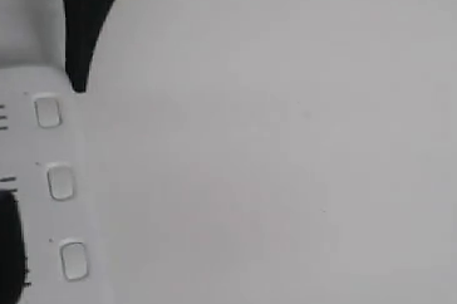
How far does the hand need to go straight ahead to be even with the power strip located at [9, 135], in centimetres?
20.8 cm.
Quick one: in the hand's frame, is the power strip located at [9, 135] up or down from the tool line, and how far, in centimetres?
Down by 6.3 cm.
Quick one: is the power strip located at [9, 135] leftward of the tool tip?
Yes.
